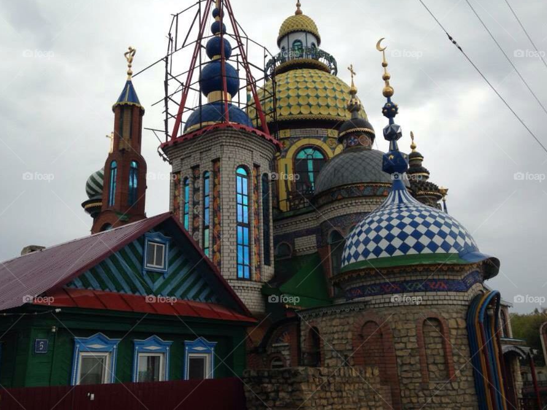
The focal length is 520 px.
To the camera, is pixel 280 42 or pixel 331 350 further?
pixel 280 42

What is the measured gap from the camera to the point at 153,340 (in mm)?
11013

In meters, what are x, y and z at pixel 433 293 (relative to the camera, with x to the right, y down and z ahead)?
(3.90, 2.15, 12.63)

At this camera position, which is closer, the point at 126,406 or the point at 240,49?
the point at 126,406

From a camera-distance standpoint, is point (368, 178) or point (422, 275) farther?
point (368, 178)

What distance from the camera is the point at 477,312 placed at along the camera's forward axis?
1243 centimetres

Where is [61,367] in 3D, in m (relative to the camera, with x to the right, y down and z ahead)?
(-3.86, 2.96, 9.38)

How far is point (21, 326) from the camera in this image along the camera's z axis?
9.37 meters

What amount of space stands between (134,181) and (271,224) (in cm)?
886

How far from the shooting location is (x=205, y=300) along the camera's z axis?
12.7m

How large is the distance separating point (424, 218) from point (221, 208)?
10.4 m

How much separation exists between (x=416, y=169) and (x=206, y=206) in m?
14.1

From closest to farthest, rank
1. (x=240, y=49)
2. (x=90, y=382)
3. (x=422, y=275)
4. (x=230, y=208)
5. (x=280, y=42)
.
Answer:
(x=90, y=382), (x=422, y=275), (x=230, y=208), (x=240, y=49), (x=280, y=42)

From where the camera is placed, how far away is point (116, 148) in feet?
92.6

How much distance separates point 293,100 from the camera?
102 feet

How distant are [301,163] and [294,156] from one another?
61 centimetres

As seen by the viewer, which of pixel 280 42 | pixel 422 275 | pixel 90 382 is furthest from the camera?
pixel 280 42

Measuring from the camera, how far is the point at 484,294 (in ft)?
41.8

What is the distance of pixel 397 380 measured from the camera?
1212 centimetres

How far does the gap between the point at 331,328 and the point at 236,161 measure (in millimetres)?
11028

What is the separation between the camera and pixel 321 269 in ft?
73.5

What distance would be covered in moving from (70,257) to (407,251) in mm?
8052

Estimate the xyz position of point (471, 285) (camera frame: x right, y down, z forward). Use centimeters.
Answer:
(501, 202, 1307)
